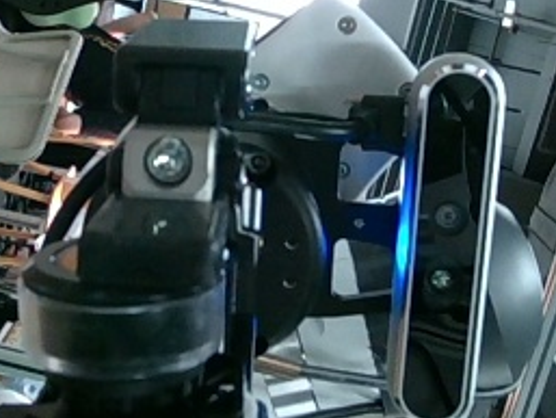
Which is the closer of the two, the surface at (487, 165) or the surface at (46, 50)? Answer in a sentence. Checking the surface at (487, 165) against the surface at (46, 50), the one with less depth is the surface at (487, 165).
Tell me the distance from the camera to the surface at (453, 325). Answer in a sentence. The camera sees the surface at (453, 325) at a depth of 28 centimeters.
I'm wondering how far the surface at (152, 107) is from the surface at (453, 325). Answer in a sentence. Going straight from the surface at (453, 325) to the surface at (152, 107) covers 13 centimeters.
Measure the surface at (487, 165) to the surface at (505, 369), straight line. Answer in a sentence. In the real scene, the surface at (487, 165) and the surface at (505, 369) are separated by 12 centimeters, point to point.
